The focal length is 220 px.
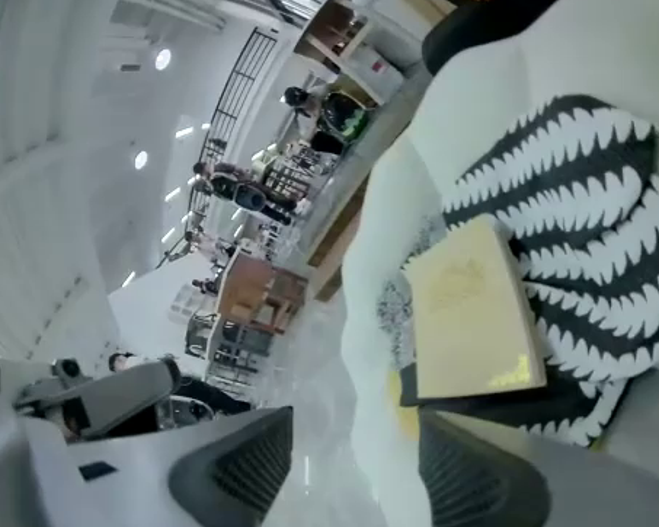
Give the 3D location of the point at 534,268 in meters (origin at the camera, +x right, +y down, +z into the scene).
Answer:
(0.242, -0.004, 0.198)

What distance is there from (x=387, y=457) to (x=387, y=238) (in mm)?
440

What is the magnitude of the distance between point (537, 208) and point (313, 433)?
4.385 feet

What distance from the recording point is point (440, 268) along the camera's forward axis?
0.944ft

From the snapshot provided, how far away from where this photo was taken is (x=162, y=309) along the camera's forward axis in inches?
174.53

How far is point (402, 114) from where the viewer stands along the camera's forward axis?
4.214ft

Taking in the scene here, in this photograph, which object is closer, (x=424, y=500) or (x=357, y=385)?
(x=424, y=500)

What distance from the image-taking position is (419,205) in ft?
1.29

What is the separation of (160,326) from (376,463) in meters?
5.41

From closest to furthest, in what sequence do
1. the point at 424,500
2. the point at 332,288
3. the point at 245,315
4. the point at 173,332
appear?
the point at 424,500
the point at 332,288
the point at 245,315
the point at 173,332

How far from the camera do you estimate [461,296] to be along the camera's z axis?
243 mm

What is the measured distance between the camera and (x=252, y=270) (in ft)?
6.67

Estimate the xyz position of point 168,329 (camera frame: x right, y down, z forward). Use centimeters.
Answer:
(-351.8, 127.8, 412.8)

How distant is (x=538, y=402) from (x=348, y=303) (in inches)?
18.10

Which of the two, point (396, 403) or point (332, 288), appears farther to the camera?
point (332, 288)

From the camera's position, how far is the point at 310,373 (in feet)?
4.45

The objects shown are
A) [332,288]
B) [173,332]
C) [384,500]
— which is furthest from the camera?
[173,332]

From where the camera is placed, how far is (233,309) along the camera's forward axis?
2.12 meters

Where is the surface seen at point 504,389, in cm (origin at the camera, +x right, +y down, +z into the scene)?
(18.2, 12.7, 16.2)

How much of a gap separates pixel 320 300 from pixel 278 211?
2.08m

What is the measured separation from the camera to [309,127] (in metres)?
2.02

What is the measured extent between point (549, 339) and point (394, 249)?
0.32 meters

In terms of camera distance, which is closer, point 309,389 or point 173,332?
point 309,389
